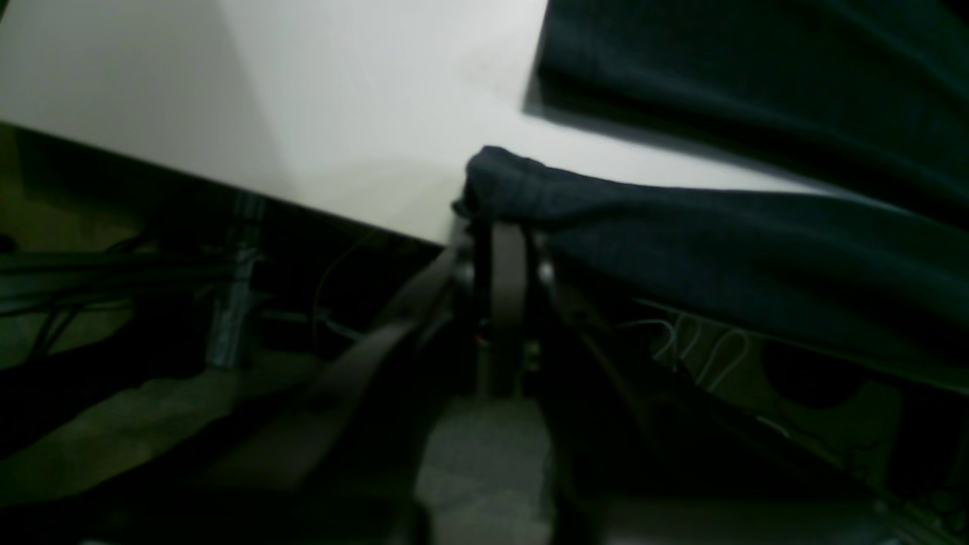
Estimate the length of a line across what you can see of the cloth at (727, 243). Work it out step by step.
Actual span ≈ 5.1 cm
Edges: (708, 317), (741, 192)
Span in pixels = √((741 − 708)² + (317 − 192)²) = 129 px
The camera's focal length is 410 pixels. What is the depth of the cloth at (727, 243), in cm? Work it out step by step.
Distance from the camera = focal length × actual span ÷ span in pixels = 410 × 5.1 ÷ 129 = 16.2 cm
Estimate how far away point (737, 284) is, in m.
0.163
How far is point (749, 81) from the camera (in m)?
0.169
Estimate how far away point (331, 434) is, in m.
0.056
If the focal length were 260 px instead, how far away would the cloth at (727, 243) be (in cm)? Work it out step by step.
Distance from the camera = focal length × actual span ÷ span in pixels = 260 × 5.1 ÷ 129 = 10.3 cm
